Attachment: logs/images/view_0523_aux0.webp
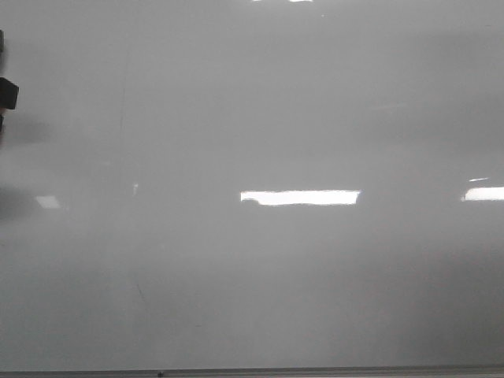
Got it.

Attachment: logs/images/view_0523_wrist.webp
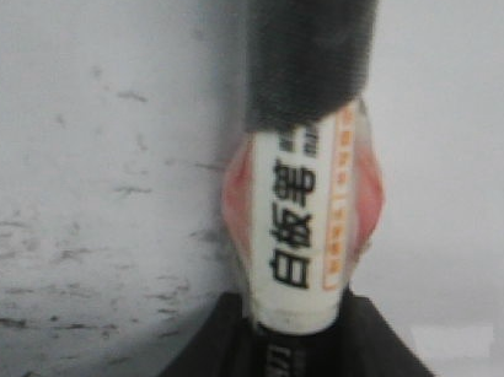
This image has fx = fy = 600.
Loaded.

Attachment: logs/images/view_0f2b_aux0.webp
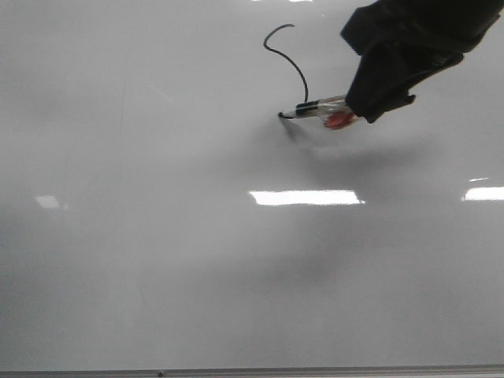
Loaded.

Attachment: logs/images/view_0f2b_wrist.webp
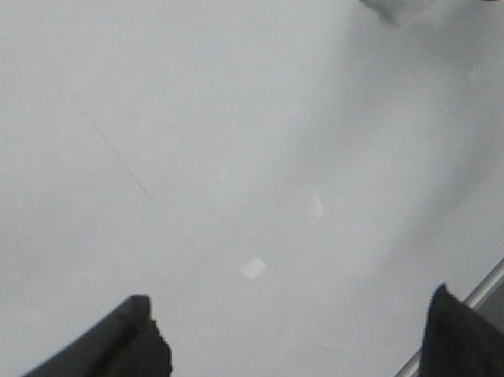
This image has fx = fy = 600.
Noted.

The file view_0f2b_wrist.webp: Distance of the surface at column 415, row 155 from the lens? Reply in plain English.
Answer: The camera is separated from the surface at column 415, row 155 by 39.5 cm.
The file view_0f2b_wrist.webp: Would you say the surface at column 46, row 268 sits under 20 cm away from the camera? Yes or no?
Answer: No.
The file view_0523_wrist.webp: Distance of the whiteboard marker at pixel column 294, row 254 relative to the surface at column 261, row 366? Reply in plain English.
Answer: The distance of the surface at column 261, row 366 from the whiteboard marker at pixel column 294, row 254 is about 2.4 cm.
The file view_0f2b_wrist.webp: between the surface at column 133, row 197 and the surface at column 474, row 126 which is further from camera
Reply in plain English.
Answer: Ranking the surface at column 133, row 197 and the surface at column 474, row 126 by depth, the farther comes out as the surface at column 474, row 126.
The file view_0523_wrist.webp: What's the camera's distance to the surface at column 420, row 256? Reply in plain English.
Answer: The estimated depth of the surface at column 420, row 256 from the camera is 12.5 cm.
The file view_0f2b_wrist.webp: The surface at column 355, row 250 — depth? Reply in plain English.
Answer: The distance from the camera to the surface at column 355, row 250 comes out to 39.2 cm.
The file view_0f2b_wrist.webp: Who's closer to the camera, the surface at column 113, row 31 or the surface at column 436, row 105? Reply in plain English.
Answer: From the camera's viewpoint, the closer of the surface at column 113, row 31 and the surface at column 436, row 105 is the surface at column 113, row 31.
